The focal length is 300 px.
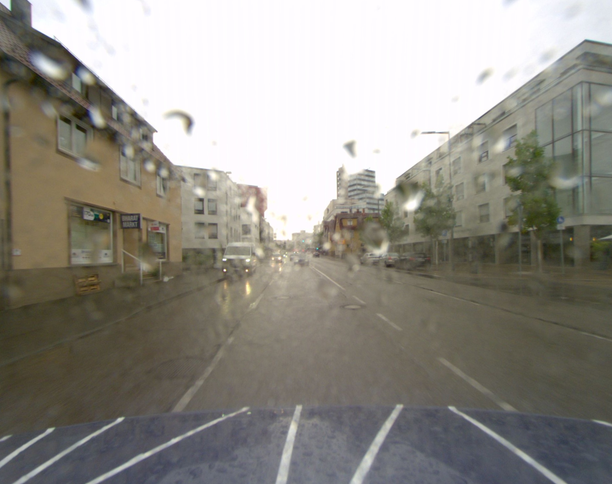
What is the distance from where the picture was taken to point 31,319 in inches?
305

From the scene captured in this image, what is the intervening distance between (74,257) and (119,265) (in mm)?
2564

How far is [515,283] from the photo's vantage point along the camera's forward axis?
47.7 ft

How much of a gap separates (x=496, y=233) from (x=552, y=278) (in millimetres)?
13723

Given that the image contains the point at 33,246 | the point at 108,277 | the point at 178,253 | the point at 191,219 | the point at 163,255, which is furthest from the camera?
the point at 191,219

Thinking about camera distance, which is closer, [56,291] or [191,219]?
[56,291]

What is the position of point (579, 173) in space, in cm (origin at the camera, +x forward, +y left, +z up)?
(2367, -2101, 516)

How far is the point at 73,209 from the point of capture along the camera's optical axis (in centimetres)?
1085

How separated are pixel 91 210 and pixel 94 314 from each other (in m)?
5.33

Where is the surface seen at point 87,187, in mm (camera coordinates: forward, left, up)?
(11452, 8475, 2084)

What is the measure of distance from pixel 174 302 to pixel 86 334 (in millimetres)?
4306

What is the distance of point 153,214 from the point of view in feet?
55.0

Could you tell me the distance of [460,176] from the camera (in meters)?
34.4

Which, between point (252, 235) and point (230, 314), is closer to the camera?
point (230, 314)

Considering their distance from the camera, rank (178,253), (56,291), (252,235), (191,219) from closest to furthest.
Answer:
(56,291)
(178,253)
(191,219)
(252,235)

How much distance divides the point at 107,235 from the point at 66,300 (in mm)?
3762

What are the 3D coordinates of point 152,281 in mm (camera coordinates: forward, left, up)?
(14715, 7733, -1981)

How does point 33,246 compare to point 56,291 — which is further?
point 56,291

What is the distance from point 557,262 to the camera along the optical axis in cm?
2222

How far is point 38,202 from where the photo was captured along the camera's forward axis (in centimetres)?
922

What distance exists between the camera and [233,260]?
2004cm

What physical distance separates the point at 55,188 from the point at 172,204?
9485 mm

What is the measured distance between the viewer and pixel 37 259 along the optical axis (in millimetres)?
9042
